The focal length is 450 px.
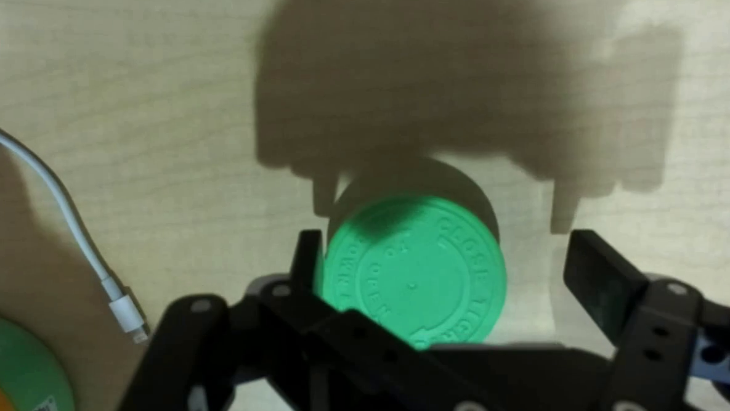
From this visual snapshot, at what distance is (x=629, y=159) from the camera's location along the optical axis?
0.579 feet

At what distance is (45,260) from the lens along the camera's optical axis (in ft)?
0.655

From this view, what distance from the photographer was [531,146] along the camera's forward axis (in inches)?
7.01

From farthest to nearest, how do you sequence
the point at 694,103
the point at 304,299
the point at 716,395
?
the point at 716,395 → the point at 694,103 → the point at 304,299

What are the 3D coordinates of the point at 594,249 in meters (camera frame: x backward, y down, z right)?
(-0.141, 0.014, 0.072)

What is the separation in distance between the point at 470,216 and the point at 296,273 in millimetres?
72

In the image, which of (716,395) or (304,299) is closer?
(304,299)

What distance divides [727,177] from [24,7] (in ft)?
0.932

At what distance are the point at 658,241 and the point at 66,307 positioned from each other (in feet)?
0.836

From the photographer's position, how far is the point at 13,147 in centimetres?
18.8

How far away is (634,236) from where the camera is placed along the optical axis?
0.598 ft

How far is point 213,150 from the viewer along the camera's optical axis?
186 millimetres

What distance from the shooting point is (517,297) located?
19.0cm

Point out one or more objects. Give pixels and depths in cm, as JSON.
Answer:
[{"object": "lid", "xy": [415, 276], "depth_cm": 17.0}]

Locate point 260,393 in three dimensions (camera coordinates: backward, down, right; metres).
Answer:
(-0.206, 0.086, -0.048)

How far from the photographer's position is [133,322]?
0.197 m

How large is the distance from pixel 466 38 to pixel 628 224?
9.8 centimetres

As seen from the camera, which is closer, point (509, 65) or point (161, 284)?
point (509, 65)
